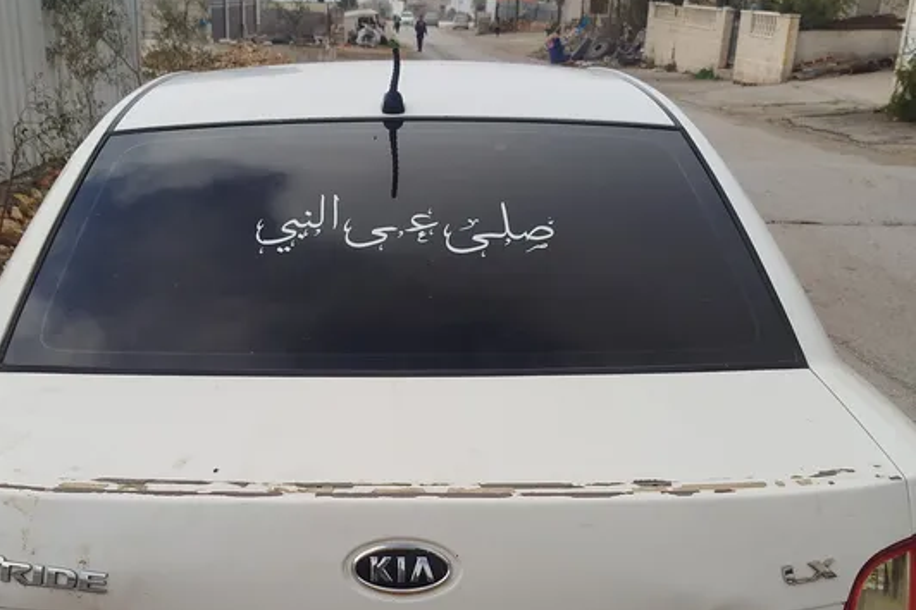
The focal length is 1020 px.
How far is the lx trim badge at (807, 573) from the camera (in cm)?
120.5
